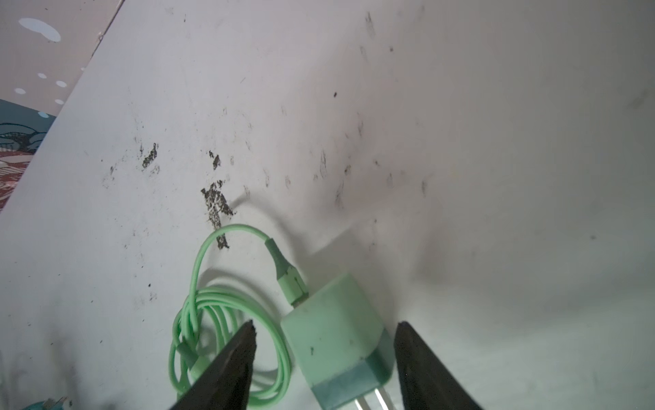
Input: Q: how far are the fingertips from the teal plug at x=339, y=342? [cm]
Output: about 1.1 centimetres
